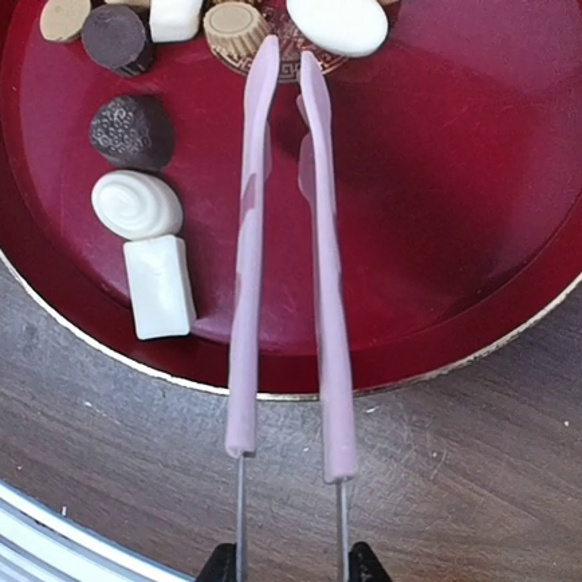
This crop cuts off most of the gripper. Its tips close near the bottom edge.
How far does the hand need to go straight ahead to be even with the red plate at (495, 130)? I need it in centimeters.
Still 10.8 centimeters.

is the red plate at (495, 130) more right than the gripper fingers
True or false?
true

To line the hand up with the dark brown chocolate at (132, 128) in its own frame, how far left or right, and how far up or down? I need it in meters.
The in-plane displacement from the gripper axis to the dark brown chocolate at (132, 128) amounts to 0.059 meters left and 0.090 meters up.

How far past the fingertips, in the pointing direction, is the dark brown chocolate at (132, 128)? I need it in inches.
About 4.1 inches.

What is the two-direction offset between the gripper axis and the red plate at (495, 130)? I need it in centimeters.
In the gripper frame, pointing the fingers straight at the red plate at (495, 130) calls for a shift of 8.0 centimeters right and 9.2 centimeters up.

